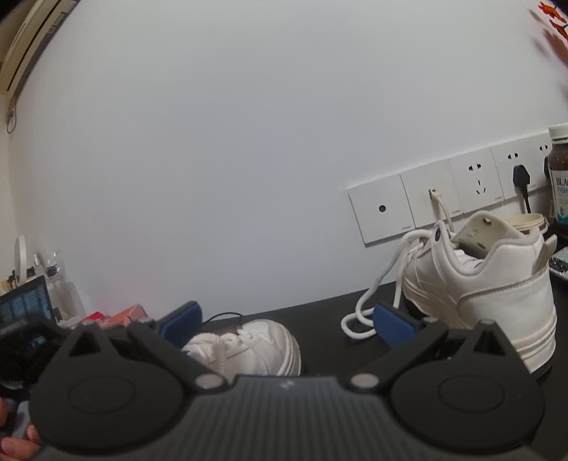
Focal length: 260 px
the black desk at pixel column 320, row 312 depth (from camera) (cm): 38.3
point column 162, row 31 camera depth (cm): 41.0
shallower of point column 183, row 72 and point column 454, row 255: point column 454, row 255
range to point column 263, row 56 (cm): 37.7
camera-to-point column 158, row 376 distance (cm): 5.3
point column 365, row 26 range from camera (cm): 31.7
camera depth of point column 318, row 267 (cm): 43.6
